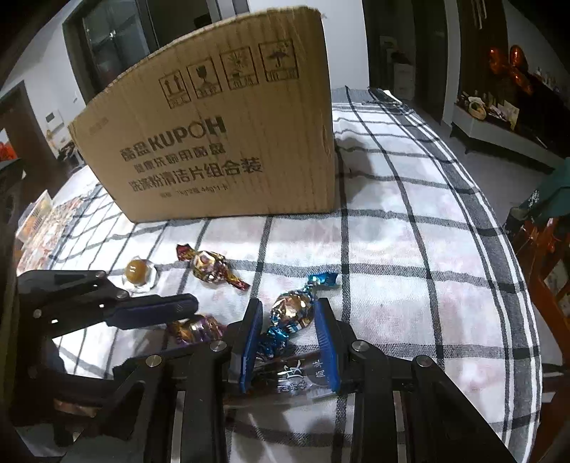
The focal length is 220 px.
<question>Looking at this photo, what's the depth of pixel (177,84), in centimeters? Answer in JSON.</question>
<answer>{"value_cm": 9.1}</answer>
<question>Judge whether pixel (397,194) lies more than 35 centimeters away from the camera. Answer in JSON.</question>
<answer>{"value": false}</answer>
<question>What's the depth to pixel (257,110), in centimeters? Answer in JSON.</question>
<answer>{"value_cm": 10.8}</answer>
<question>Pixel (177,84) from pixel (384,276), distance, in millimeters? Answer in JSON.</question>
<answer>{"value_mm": 178}</answer>
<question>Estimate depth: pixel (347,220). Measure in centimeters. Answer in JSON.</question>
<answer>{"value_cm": 16.9}</answer>
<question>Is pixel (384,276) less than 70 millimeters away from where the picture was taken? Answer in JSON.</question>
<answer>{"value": false}</answer>
